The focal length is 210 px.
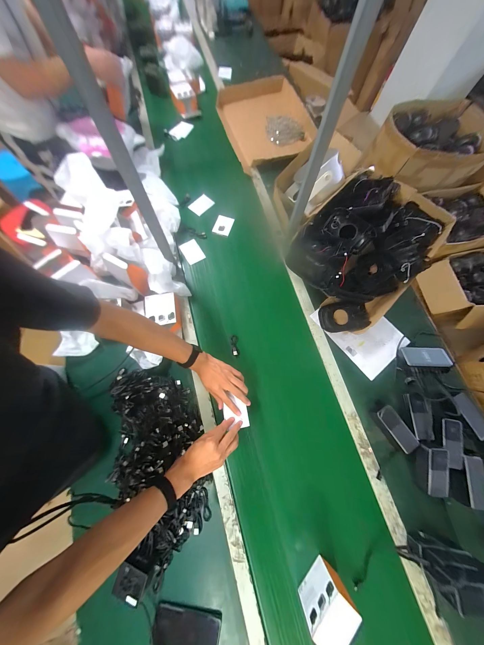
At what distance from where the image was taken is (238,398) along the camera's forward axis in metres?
0.556

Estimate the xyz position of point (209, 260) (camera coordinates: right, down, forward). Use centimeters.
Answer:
(-12.9, -24.9, 83.0)

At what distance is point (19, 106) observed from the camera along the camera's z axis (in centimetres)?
70.6

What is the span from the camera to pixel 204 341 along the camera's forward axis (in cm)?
80.0

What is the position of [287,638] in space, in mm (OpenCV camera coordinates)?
(112, 773, 508)

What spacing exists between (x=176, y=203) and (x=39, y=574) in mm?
1005

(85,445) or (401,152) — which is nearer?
(85,445)

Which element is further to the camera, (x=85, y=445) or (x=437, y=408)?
(x=437, y=408)

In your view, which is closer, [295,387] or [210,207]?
[295,387]

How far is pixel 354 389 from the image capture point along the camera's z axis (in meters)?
0.678

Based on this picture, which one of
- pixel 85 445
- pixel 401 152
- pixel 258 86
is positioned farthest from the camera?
pixel 401 152

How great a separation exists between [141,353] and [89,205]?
0.487 meters

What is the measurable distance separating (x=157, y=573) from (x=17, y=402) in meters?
0.553

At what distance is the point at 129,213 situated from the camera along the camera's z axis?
0.683 metres

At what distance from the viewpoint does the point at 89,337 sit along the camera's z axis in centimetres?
67.6

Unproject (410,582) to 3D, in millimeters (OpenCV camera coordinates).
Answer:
(442, 681, 545)

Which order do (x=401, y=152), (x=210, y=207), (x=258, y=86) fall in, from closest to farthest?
(x=210, y=207), (x=258, y=86), (x=401, y=152)

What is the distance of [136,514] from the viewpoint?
0.354m

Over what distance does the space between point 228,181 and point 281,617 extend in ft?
4.857

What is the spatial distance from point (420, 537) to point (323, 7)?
315.4 cm

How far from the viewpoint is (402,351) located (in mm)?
703

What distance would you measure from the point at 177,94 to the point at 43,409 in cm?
137.9

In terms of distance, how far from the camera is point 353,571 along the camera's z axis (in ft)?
1.798
